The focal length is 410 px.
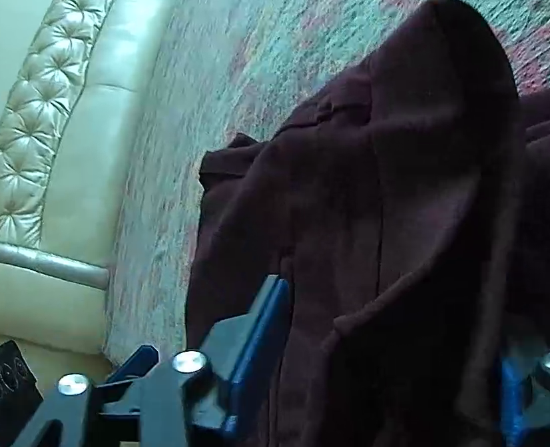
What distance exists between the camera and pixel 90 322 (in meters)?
1.11

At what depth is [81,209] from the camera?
1185 mm

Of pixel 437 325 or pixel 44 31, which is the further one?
pixel 44 31

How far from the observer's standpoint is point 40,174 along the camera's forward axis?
1183 mm

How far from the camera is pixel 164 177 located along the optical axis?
704 millimetres

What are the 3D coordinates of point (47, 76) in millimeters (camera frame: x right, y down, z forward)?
(-862, -489, 1265)

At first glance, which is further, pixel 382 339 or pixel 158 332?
pixel 158 332

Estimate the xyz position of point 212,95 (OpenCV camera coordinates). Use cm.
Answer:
(-8.6, -16.3, 51.8)

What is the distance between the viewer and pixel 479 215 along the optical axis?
3.73 inches

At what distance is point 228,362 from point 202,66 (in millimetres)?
635

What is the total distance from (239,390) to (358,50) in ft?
0.67

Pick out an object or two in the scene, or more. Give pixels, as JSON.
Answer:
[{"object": "dark pants", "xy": [441, 163]}]

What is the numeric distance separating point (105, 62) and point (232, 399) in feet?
4.91

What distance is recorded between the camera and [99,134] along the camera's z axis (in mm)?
1249

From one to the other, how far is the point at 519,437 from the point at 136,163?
1191mm

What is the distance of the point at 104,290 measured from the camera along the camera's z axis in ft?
3.77

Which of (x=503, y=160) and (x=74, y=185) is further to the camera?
(x=74, y=185)

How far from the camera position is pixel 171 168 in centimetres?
66.4
